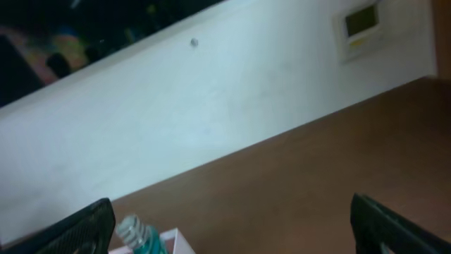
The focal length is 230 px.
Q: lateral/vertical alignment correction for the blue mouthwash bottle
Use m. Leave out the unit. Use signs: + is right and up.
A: -0.111, -0.180
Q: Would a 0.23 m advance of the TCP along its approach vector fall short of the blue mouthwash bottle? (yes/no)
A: No
